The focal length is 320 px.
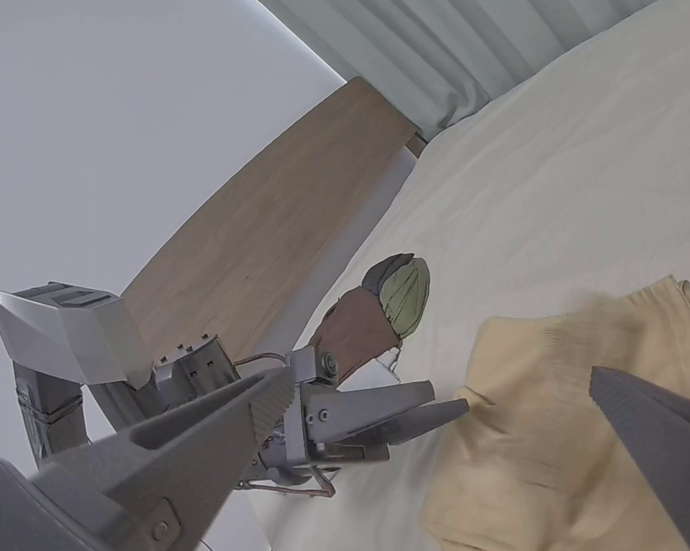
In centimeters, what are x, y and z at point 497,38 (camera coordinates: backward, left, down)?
(-84.8, -49.9, -83.6)

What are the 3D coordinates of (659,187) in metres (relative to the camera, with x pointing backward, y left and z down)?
(-0.233, -0.340, -0.084)

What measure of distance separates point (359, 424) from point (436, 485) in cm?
16.3

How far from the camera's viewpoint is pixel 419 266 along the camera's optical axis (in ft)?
2.054

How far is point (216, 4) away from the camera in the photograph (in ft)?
3.816

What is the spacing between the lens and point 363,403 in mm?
187

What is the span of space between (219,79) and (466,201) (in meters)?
1.114

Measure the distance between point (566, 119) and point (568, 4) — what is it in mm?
580

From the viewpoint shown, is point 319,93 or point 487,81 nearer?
point 487,81

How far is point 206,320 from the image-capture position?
0.974 metres

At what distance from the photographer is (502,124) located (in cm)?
78.3

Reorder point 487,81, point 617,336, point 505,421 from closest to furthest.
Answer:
1. point 617,336
2. point 505,421
3. point 487,81

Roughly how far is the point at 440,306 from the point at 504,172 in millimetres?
325

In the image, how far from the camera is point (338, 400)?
195mm

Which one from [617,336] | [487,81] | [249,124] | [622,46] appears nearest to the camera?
[617,336]

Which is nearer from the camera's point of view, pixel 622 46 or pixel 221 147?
pixel 622 46

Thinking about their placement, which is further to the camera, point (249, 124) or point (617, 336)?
point (249, 124)

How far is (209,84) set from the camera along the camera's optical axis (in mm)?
1138

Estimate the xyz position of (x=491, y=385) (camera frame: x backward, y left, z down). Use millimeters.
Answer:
(-280, -131, 109)

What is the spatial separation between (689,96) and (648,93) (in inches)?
3.72

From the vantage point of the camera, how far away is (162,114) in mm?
1061

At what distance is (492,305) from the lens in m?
0.396
